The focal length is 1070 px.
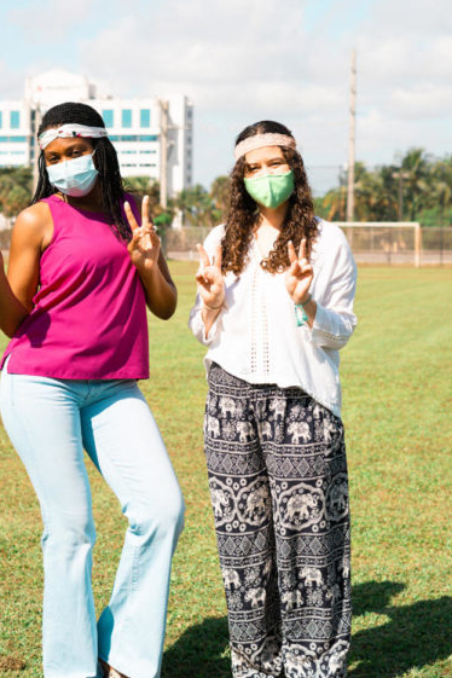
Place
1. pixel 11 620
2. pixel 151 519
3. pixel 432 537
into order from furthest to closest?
pixel 432 537 > pixel 11 620 > pixel 151 519

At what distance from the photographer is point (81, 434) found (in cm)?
382

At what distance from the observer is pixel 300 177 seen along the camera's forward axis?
12.3 feet

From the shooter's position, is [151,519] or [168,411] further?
[168,411]

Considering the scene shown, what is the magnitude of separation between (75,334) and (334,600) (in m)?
1.29

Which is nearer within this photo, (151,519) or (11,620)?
(151,519)

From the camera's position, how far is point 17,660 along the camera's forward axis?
424cm

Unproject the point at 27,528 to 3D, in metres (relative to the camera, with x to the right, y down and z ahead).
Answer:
(-1.17, 1.11, 6.32)

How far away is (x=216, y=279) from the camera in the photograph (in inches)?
144

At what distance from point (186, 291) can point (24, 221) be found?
26305 mm

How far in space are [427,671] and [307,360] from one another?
1403 millimetres

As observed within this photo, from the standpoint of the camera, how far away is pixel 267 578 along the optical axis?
3.85 m

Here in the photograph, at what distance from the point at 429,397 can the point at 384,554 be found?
5748 mm

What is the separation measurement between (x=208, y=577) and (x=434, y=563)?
1.20m

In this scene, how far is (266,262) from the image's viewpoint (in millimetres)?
3664

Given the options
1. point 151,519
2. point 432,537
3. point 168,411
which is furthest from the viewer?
point 168,411

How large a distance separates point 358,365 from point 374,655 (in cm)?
982

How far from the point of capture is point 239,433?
12.2 feet

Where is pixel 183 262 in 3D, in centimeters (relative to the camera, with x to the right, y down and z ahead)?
(-219, -388, 5457)

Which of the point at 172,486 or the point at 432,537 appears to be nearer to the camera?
the point at 172,486

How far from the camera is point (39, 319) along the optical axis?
3.70m

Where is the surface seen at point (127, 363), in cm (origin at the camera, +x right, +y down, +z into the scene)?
(-34, 8, 373)

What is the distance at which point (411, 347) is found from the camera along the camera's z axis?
53.5 ft
